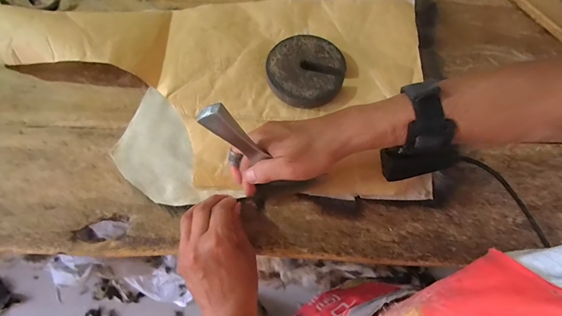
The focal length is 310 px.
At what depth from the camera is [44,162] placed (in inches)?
14.46

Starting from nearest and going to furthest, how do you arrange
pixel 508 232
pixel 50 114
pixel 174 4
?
1. pixel 508 232
2. pixel 50 114
3. pixel 174 4

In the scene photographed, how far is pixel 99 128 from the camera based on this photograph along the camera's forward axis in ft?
1.263

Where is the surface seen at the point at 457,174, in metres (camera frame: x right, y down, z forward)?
(0.210, 0.020, 0.371)

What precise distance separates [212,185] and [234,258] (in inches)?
4.05

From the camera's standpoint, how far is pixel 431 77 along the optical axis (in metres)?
0.402

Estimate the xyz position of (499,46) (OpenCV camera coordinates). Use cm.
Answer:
(29.6, -15.1, 42.5)

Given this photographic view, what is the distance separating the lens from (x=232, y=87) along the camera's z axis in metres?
0.396

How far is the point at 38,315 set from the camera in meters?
1.079

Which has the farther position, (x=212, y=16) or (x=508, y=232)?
(x=212, y=16)

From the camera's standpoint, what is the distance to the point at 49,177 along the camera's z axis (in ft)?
1.187

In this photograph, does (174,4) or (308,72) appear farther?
(174,4)

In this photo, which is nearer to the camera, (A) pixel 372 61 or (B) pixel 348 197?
(B) pixel 348 197

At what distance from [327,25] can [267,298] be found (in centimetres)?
97.1

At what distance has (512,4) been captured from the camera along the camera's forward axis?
1.468 feet

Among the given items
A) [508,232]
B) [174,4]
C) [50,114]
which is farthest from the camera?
[174,4]

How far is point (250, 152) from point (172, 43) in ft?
0.720

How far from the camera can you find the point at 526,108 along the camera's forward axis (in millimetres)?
239

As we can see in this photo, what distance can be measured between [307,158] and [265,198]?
105 millimetres

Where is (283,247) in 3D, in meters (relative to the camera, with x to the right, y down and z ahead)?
(0.003, 0.098, 0.340)

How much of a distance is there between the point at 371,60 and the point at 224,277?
31.4 centimetres

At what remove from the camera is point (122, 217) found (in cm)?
35.2

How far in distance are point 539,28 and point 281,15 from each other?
35.6cm
